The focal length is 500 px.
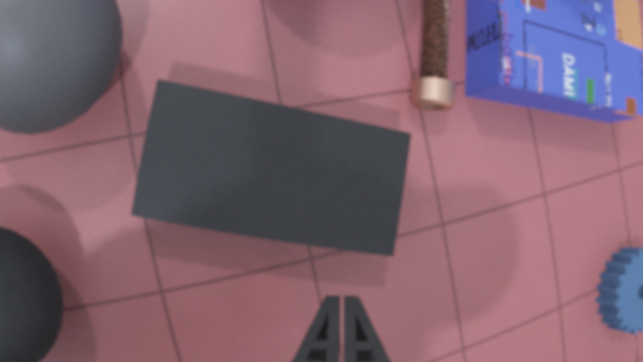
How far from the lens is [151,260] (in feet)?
0.491

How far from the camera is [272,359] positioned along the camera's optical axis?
0.159 meters

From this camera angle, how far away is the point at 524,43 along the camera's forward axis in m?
0.160

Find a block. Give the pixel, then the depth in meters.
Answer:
[271,171], 0.139 meters

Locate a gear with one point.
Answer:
(631, 289)

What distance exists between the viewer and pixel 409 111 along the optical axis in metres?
0.174

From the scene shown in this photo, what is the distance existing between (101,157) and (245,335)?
73 millimetres

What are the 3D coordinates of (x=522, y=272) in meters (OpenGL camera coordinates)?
(0.080, -0.037, -0.186)

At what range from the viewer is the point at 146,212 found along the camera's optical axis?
130 millimetres

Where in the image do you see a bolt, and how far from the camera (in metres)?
(435,45), 0.165 metres

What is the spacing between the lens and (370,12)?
0.562 feet

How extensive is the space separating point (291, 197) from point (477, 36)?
9.3 centimetres

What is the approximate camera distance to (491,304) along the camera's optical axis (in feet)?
0.596

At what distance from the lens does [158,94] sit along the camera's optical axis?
0.131m

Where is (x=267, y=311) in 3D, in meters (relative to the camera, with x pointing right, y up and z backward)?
(-0.018, -0.043, -0.159)
